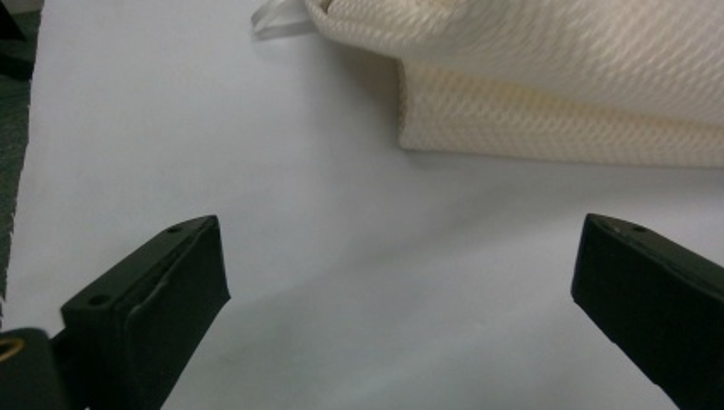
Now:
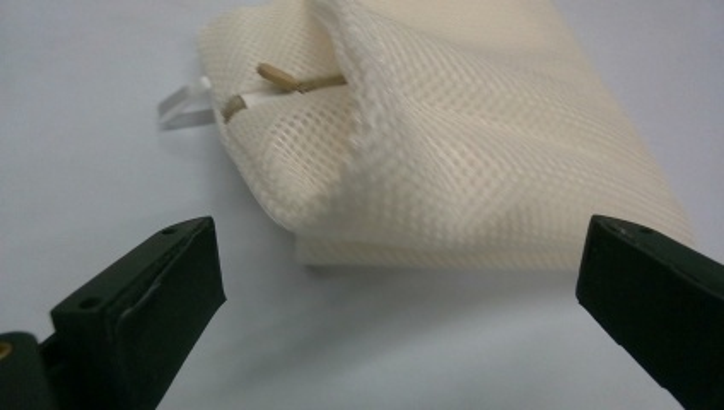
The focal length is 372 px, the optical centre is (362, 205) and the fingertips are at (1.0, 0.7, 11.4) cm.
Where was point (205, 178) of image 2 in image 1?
[302, 82]
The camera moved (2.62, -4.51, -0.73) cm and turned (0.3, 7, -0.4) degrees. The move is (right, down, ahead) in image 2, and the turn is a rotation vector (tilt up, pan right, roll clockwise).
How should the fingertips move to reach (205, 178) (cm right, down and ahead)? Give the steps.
Match in image 1: (302, 82)
Lens distortion: small
Without the rotation = (302, 82) rotated by (-0.3, -7, 0.4) degrees = (255, 80)
Shift in y = 80 - 178 = -98 px
Pixels from centre = 80 - 205 = -125 px
Depth = (focal length × move down - pixels from centre × move ahead) / shift = (372 × (-4.51) - (-125) × (-0.73)) / (-98) = (-1677.72 - 91.25) / (-98) = -1768.97 / (-98) = 18.1 cm
Right of the camera = (x - centre x) × depth / focal length = (205 - 362) × 18.1 / 372 = -7.6 cm
Down from the camera = (y - centre y) × depth / focal length = (178 - 205) × 18.1 / 372 = -1.3 cm
From the fingertips = (right, down, depth) - fingertips = (-7.6, -1.3, 18.1) - (1.0, 0.7, 11.4) = (-8.6, -2.0, 6.7) cm
Would closing now pinch that exact spot? no
